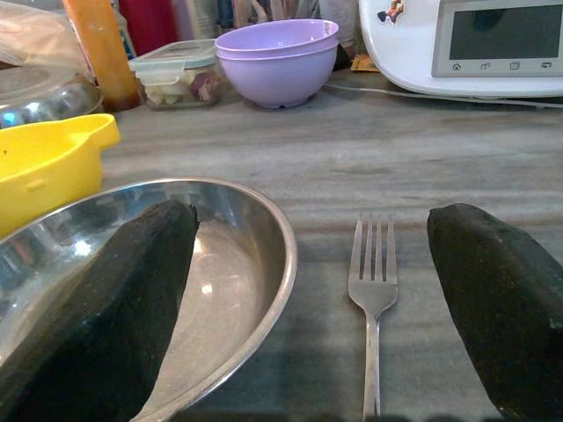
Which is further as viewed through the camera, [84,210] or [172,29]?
[172,29]

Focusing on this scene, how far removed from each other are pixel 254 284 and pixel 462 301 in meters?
0.106

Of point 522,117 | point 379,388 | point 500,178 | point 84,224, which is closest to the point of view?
point 379,388

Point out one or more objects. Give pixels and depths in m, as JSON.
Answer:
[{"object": "silver metal fork", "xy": [371, 291], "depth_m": 0.171}]

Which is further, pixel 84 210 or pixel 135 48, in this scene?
pixel 135 48

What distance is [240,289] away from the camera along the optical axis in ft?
0.565

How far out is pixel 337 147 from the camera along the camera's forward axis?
0.318 m

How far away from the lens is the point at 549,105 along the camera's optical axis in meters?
0.342

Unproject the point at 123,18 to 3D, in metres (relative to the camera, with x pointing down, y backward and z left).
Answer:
(-0.292, -0.564, 0.249)

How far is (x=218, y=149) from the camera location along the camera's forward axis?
0.339 meters

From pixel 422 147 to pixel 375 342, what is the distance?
0.665ft

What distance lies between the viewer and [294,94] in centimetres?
39.7

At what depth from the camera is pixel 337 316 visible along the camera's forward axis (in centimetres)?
16.3

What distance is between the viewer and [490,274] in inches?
2.81

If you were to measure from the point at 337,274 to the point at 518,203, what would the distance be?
131 millimetres

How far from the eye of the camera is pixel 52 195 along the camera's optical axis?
0.204 m

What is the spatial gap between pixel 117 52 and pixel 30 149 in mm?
234

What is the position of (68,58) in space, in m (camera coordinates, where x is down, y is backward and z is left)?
(-0.183, -0.452, 0.270)
